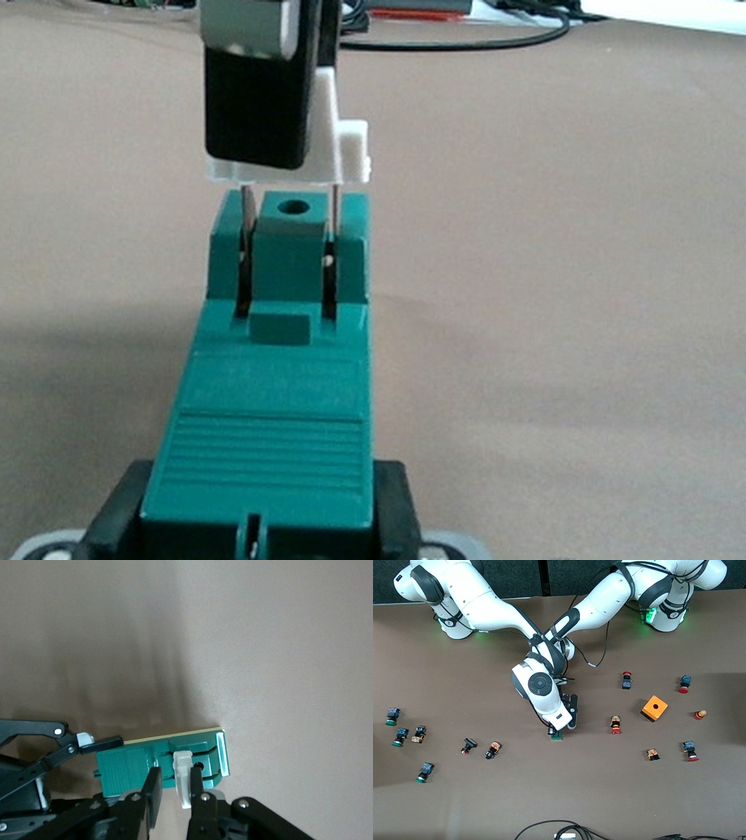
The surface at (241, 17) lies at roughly 0.130 m from the camera.
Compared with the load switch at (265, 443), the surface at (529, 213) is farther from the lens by 0.157 m.
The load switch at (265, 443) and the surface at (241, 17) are 0.083 m apart.
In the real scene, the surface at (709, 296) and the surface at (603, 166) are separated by 0.109 m, point to point.
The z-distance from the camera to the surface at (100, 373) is 0.200 m.
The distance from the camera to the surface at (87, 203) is 0.287 m.
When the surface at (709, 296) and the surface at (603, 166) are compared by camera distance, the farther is the surface at (603, 166).
